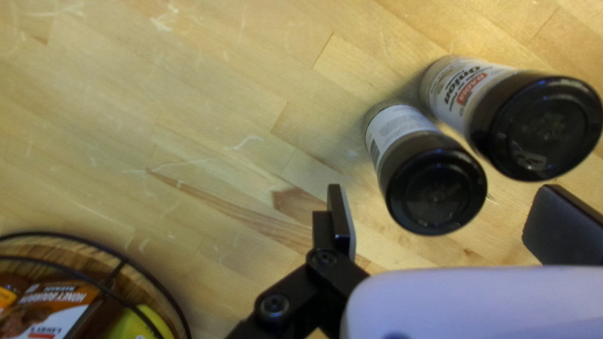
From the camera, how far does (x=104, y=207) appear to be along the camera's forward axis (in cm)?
29.0

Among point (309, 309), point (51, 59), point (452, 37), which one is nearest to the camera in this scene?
point (309, 309)

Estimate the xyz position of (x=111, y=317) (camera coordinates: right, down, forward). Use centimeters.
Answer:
(-15.3, 11.5, 26.7)

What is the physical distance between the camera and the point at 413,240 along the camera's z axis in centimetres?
28.3

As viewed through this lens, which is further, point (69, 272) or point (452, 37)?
point (69, 272)

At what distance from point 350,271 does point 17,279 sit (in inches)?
13.02

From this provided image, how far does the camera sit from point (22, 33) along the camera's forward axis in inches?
9.23

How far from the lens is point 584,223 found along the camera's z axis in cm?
11.9

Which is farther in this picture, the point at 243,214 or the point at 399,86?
the point at 243,214

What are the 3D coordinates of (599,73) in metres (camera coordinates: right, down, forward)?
(0.201, -0.069, 0.221)

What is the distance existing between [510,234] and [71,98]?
0.367 meters

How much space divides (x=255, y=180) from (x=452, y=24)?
179 mm

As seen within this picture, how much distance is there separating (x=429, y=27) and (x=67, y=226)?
340 mm

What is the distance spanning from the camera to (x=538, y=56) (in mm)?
219

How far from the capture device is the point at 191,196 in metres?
0.280

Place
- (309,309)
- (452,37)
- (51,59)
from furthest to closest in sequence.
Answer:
1. (51,59)
2. (452,37)
3. (309,309)

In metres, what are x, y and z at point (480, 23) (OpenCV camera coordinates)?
(0.117, -0.099, 0.214)

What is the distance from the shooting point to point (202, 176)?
27.1 centimetres

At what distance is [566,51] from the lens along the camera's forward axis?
217 mm

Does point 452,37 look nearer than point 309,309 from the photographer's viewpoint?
No

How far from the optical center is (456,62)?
197 mm

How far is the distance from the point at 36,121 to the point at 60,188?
0.060 meters

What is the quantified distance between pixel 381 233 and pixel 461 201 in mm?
141
